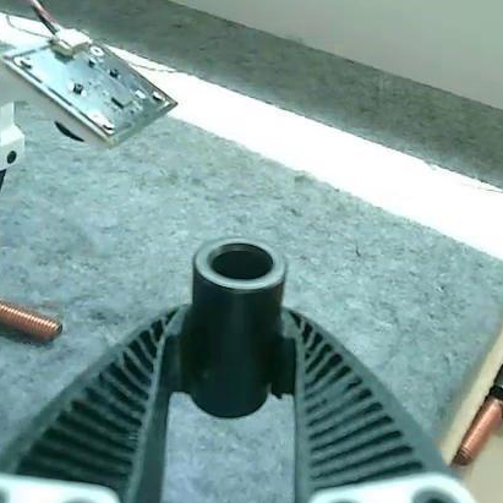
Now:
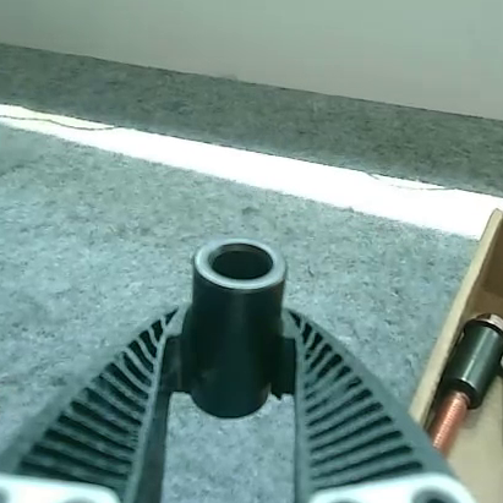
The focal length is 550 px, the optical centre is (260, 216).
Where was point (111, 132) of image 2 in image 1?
[172, 76]
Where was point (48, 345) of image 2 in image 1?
[90, 278]
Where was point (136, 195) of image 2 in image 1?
[191, 144]
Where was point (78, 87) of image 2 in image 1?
[143, 24]
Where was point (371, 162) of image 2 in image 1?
[431, 151]
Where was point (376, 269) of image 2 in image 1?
[424, 261]
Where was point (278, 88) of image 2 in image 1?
[344, 60]
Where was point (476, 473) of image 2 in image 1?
[502, 481]
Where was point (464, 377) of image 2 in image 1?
out of view
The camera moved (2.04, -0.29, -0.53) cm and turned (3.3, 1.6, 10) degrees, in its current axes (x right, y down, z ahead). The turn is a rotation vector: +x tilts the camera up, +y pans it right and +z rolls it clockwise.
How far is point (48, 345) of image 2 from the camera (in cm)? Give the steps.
Match in image 1: (90, 278)
Lens distortion: small
Corrected for the turn = (90, 278) rotated by (-3.3, -1.6, -10) degrees = (88, 341)
Shift in x = 88 - 48 = 40 px
Pixels from centre = 88 - 260 = -172 px
Depth = (focal length * move right - pixels from centre * move ahead) / shift = (550 * 2.04 - (-172) * (-0.53)) / 40 = (1122 - 91.16) / 40 = 1030.84 / 40 = 25.8 cm
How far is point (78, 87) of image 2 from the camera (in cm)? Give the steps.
Match in image 1: (143, 24)
Lens distortion: small
Corrected for the turn = (143, 24) rotated by (-3.3, -1.6, -10) degrees = (100, 82)
Shift in x = 100 - 78 = 22 px
Pixels from centre = 100 - 260 = -160 px
Depth = (focal length * move right - pixels from centre * move ahead) / shift = (550 * 2.04 - (-160) * (-0.53)) / 22 = (1122 - 84.8) / 22 = 1037.2 / 22 = 47.1 cm
